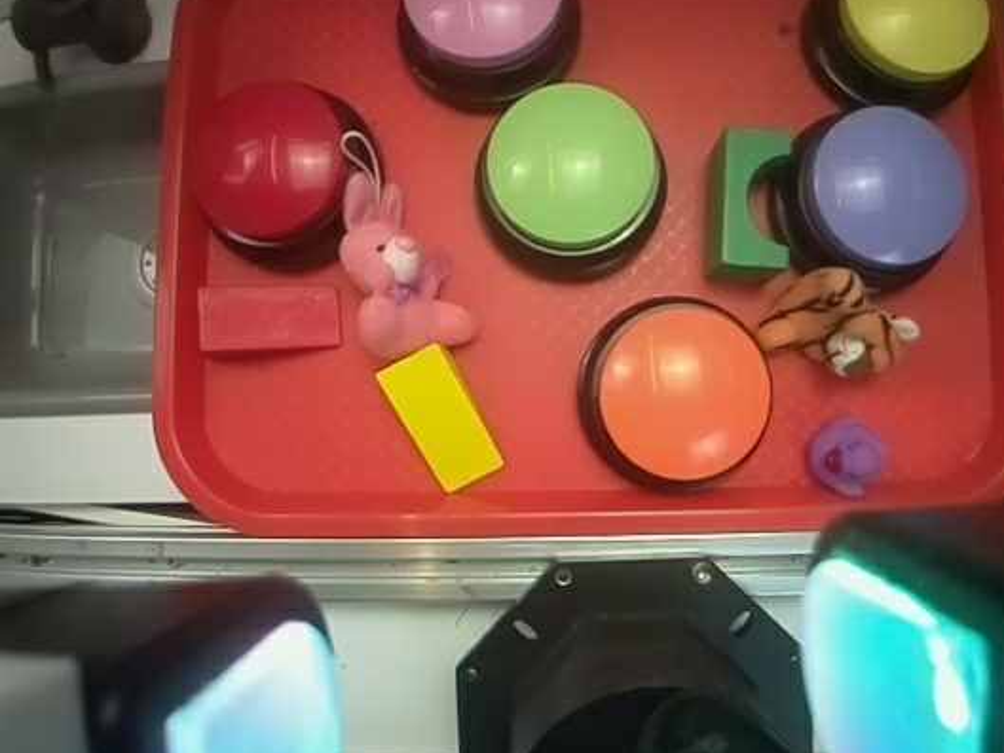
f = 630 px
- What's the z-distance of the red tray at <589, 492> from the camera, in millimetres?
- 286 mm
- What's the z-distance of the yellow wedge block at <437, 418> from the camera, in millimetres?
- 272 mm
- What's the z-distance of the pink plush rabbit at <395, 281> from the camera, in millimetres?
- 252 mm
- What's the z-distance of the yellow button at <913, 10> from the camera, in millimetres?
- 270 mm
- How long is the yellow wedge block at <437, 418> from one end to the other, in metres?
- 0.063 m
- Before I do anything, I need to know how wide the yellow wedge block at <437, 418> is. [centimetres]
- 3.1 cm
